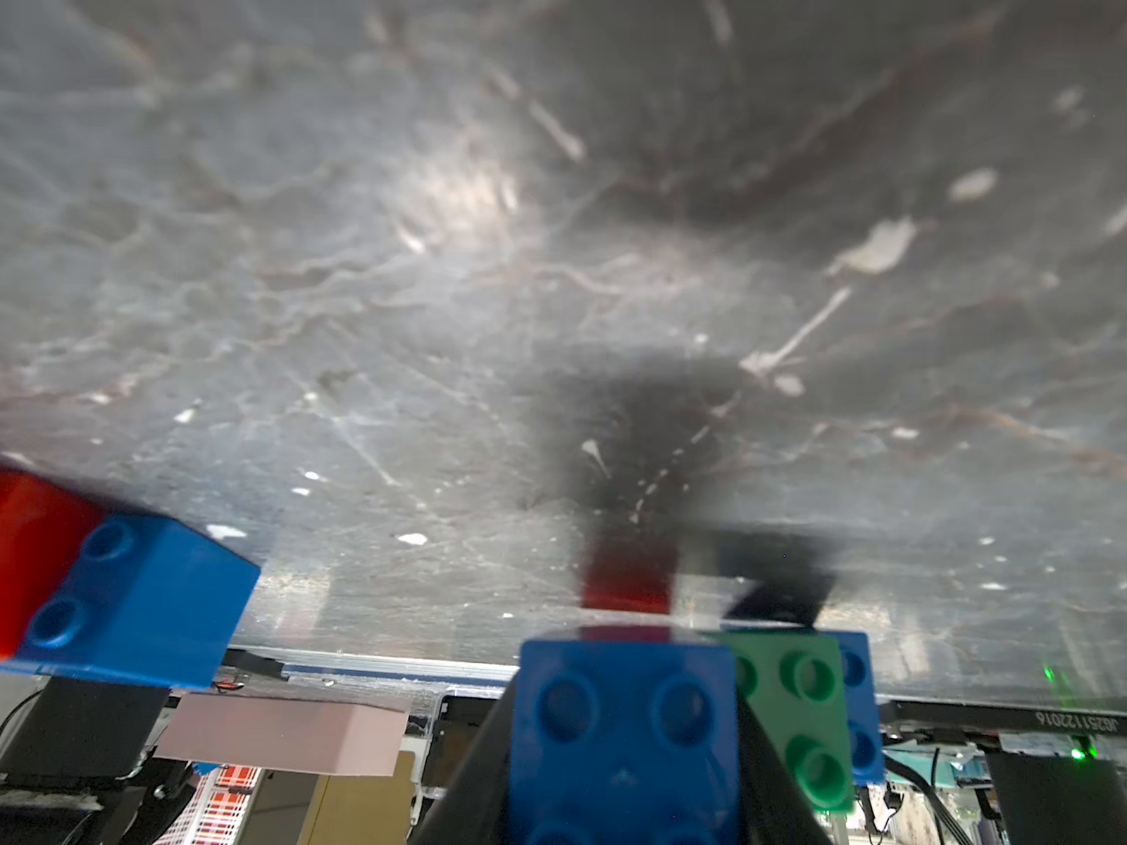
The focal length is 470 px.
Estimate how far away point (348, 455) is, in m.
0.09
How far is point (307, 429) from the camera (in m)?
0.08
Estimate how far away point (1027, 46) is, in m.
0.03
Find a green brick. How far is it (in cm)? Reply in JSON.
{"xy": [789, 670], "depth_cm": 10.6}
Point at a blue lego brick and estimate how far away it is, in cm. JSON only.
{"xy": [625, 770], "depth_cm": 6.6}
